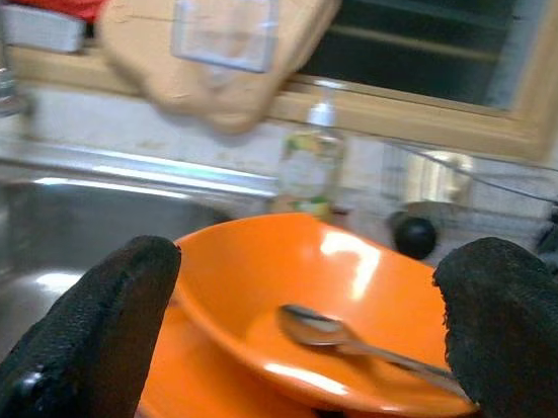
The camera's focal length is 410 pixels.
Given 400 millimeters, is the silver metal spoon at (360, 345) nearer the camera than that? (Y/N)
Y
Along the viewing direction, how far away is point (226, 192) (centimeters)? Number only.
58.0
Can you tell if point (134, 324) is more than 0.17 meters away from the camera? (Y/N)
N
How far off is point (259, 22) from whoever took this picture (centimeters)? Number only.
52.8
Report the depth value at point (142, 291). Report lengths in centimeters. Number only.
7.9
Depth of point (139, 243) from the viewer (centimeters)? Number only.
8.9
